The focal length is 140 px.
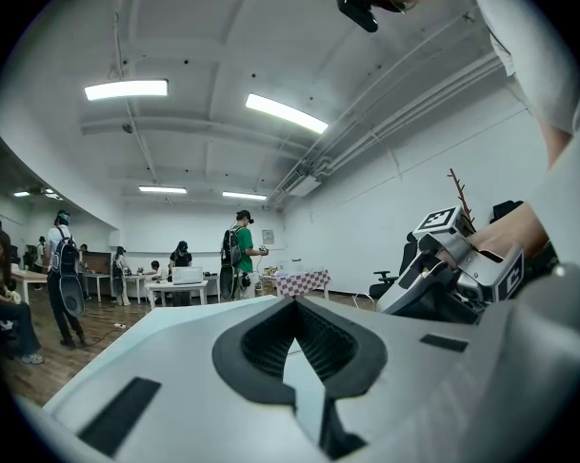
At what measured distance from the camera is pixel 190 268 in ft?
5.930

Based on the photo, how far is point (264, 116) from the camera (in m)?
2.269

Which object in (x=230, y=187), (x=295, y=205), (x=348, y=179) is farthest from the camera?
(x=295, y=205)

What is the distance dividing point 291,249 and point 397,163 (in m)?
3.976

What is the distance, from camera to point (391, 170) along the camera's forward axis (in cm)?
224.0

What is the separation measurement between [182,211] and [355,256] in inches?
194.51

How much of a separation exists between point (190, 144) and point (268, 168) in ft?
6.533

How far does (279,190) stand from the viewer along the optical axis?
14.458 feet

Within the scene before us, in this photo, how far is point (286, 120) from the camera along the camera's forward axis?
2418 mm

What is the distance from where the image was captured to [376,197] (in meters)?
2.539

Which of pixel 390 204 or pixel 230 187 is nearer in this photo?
pixel 390 204

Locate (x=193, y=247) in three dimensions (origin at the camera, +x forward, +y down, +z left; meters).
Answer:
(3.828, 0.495, 2.860)

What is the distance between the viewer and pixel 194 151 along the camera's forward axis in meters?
2.625

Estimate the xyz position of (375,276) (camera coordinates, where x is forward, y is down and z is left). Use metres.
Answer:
(2.518, 0.887, -1.674)

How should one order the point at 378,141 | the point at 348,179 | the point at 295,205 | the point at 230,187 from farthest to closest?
the point at 295,205
the point at 230,187
the point at 348,179
the point at 378,141

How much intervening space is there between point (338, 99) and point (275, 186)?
304.2 centimetres

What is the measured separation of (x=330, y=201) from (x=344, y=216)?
0.595m

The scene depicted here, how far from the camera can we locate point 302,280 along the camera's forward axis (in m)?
2.207

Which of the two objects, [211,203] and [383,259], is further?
[211,203]

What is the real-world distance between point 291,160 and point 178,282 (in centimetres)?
351.1

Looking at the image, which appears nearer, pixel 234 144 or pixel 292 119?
pixel 292 119

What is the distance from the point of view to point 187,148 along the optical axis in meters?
2.487

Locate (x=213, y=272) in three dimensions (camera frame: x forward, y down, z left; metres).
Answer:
(3.990, 1.247, 2.297)
